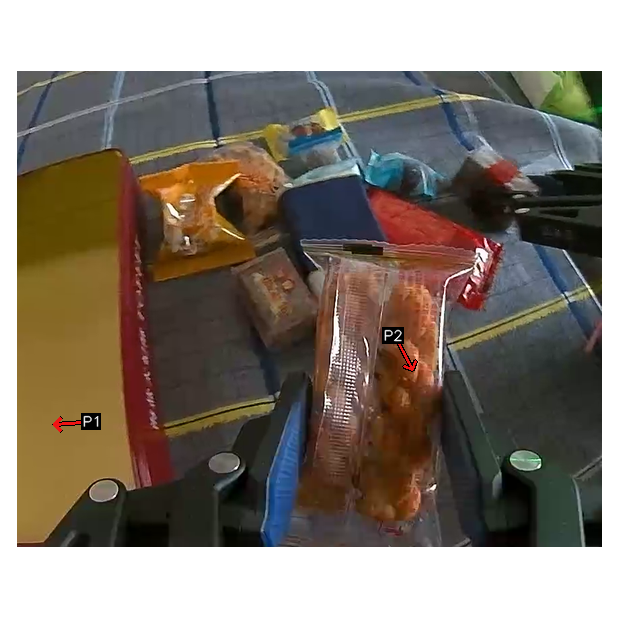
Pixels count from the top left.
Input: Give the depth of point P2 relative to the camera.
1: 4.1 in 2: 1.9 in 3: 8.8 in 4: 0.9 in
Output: 1
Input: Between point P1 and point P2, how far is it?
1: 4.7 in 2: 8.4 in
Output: 2
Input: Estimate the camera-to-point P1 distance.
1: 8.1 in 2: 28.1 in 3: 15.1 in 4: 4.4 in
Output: 1
